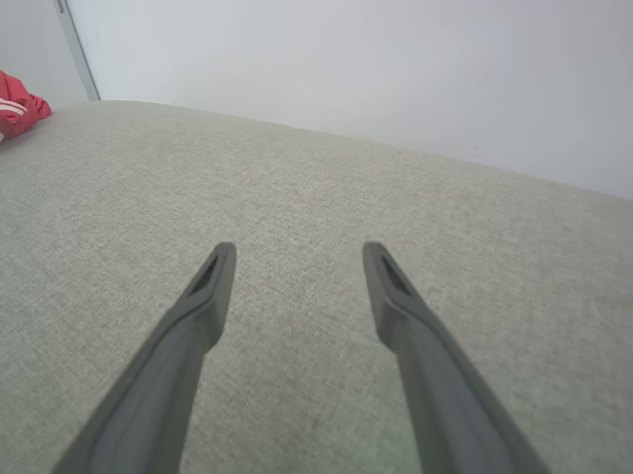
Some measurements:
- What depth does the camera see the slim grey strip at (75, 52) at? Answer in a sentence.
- The camera depth at the slim grey strip at (75, 52) is 0.782 meters.
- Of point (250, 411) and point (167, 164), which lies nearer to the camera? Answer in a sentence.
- Of point (250, 411) and point (167, 164), the one in front from the camera's view is point (250, 411).
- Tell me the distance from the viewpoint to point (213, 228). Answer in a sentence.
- Point (213, 228) sits 0.180 meters from the camera.
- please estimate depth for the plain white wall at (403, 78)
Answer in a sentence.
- The z-distance from the camera to the plain white wall at (403, 78) is 0.456 meters.
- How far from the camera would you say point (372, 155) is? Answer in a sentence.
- From the viewpoint of this photo, point (372, 155) is 0.286 meters away.
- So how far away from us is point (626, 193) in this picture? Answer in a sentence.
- Seen from the camera, point (626, 193) lies at a depth of 0.396 meters.
